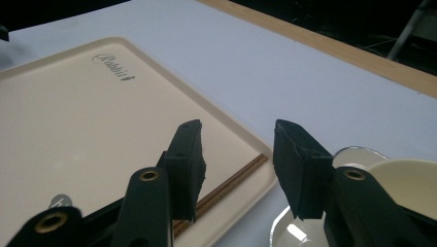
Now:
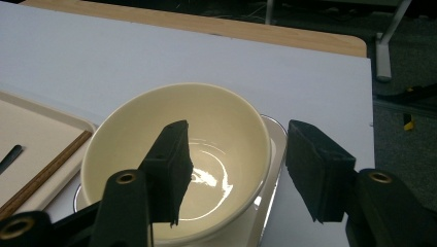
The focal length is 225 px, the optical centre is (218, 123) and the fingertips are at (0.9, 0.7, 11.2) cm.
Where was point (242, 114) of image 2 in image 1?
out of view
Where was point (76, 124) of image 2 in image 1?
[254, 143]
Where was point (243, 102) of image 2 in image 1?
out of view
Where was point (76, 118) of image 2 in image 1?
[257, 138]
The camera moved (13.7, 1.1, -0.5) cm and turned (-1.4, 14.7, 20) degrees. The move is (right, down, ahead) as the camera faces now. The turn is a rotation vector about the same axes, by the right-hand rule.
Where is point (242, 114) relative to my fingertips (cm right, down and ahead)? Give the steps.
Same point in image 1: out of view, so can't triangulate
Depth by eye ≈ 16.9 cm
Right of the camera = (x - centre x) * depth / focal length = (242 - 218) * 16.9 / 225 = 1.8 cm
Down from the camera = (y - centre y) * depth / focal length = (114 - 123) * 16.9 / 225 = -0.7 cm
Offset = (right, down, depth) - fingertips = (1.8, -0.7, 16.9) - (0.9, 0.7, 11.2) = (0.9, -1.4, 5.7) cm
Between the fingers? no
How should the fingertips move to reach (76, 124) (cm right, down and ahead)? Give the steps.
Same point in image 1: (254, 143)
Lens distortion: small
Without the rotation = (254, 143) rotated by (1.4, -14.7, -20) degrees = (201, 134)
Parallax in x = 201 - 76 = 125 px
Pixels from centre = 201 - 218 = -17 px
Depth = (focal length * move right - pixels from centre * move ahead) / parallax = (225 * 13.7 - (-17) * (-0.5)) / 125 = (3082.5 - 8.5) / 125 = 3074 / 125 = 24.6 cm
Right of the camera = (x - centre x) * depth / focal length = (76 - 218) * 24.6 / 225 = -15.5 cm
Down from the camera = (y - centre y) * depth / focal length = (124 - 123) * 24.6 / 225 = 0.1 cm
Offset = (right, down, depth) - fingertips = (-15.5, 0.1, 24.6) - (0.9, 0.7, 11.2) = (-16.4, -0.6, 13.4) cm
Between the fingers? no
